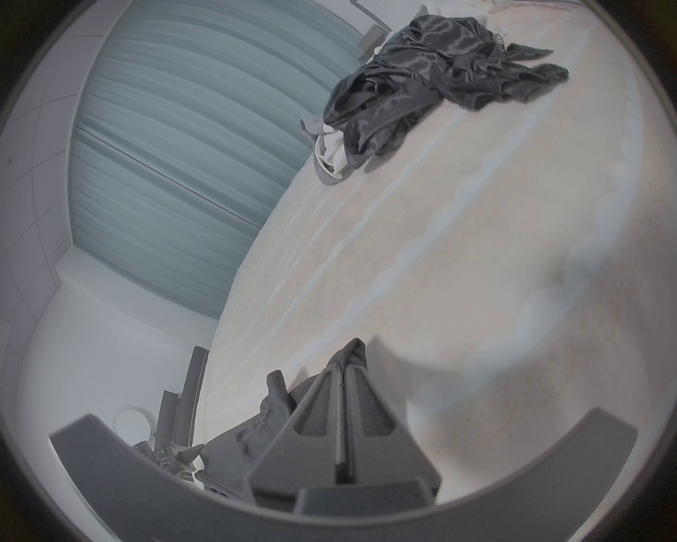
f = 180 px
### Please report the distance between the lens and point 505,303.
Approx. 6.1 cm

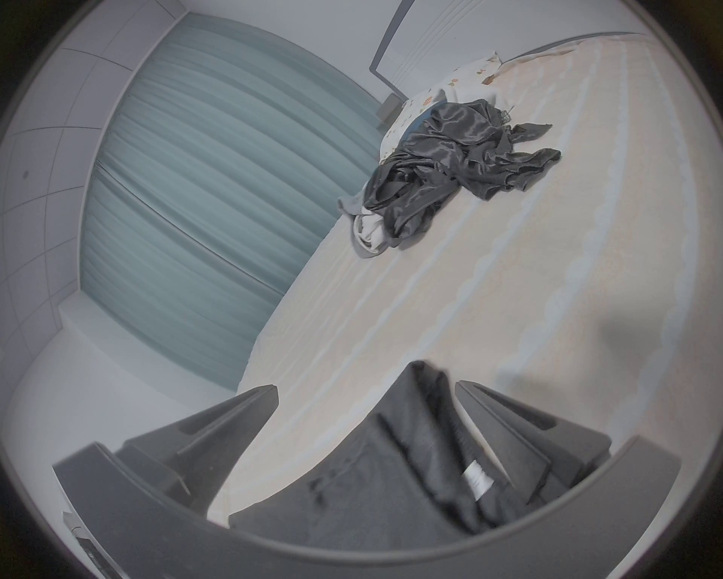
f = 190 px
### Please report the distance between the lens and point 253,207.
Approx. 135.4 cm

